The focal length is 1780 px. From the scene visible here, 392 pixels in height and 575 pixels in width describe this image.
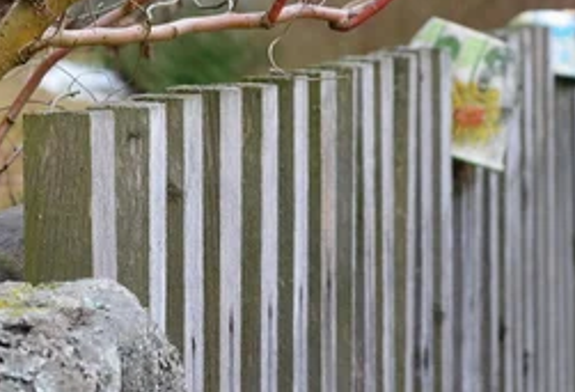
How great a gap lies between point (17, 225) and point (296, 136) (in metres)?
0.39

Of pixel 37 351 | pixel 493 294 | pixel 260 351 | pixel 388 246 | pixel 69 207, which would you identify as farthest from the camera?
pixel 493 294

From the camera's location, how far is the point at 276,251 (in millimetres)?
2267

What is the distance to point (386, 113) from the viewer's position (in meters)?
2.70

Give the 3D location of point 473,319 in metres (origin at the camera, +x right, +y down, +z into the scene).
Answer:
(0.33, 0.22, 3.19)

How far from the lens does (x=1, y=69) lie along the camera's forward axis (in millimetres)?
2100

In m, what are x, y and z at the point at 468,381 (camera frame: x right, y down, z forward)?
(0.32, 0.32, 3.12)

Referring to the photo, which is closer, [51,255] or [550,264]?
[51,255]

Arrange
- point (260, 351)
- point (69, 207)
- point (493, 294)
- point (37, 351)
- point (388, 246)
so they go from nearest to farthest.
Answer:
point (37, 351)
point (69, 207)
point (260, 351)
point (388, 246)
point (493, 294)

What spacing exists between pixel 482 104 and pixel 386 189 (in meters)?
0.57

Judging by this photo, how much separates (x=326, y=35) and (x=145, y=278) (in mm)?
4300

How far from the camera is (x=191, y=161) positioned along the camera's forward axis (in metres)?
2.02

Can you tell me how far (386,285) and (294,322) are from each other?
1.32 feet

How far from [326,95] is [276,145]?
20cm

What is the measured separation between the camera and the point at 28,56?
6.96 feet

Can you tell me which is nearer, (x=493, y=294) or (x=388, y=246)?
(x=388, y=246)

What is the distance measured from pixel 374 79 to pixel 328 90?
217 millimetres

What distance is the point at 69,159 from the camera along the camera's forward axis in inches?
73.2

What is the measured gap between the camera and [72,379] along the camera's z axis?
56.5 inches

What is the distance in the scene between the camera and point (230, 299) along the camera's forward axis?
2.14m

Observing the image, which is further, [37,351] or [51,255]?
[51,255]

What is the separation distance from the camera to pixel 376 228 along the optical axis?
2.67 m

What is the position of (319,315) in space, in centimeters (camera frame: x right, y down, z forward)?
(4, 16, 241)
